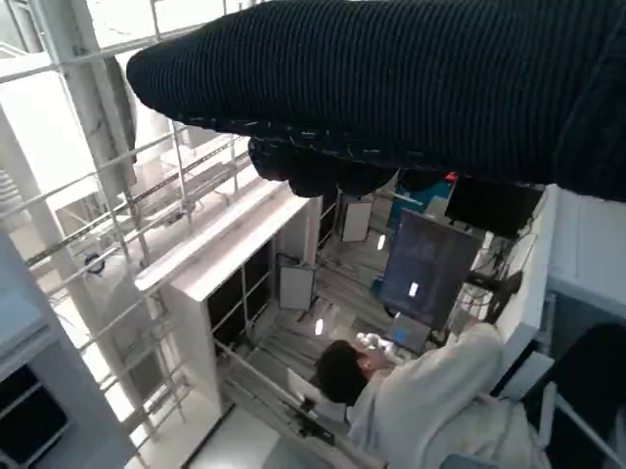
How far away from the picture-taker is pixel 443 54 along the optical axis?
0.059 m

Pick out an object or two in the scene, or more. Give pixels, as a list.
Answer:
- person (430, 391)

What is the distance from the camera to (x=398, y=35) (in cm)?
6.2

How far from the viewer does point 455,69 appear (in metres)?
0.059

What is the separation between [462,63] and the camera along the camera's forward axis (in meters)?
0.058

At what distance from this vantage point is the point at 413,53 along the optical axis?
0.061 metres

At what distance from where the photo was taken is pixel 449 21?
0.059 m
